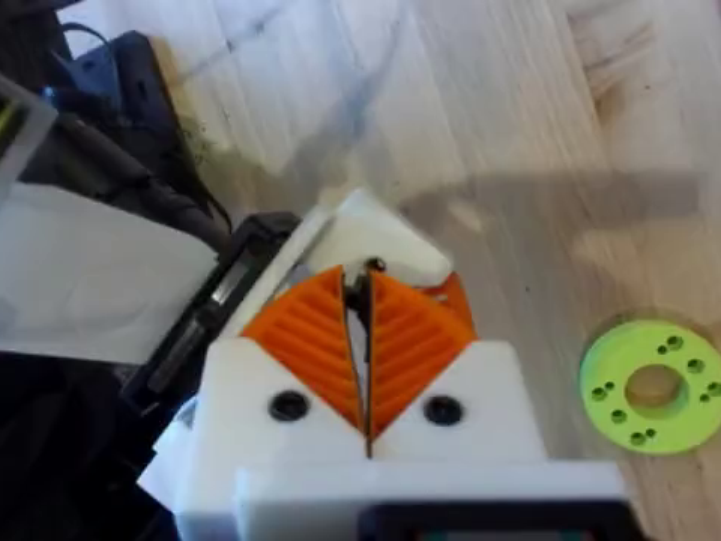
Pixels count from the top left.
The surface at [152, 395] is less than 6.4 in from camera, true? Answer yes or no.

no

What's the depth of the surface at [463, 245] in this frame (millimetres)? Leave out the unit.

393

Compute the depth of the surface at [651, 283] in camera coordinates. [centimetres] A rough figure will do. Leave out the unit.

37

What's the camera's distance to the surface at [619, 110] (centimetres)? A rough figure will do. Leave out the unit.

36

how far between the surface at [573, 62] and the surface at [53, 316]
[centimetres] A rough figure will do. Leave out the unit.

34

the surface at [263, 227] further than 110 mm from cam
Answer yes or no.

yes

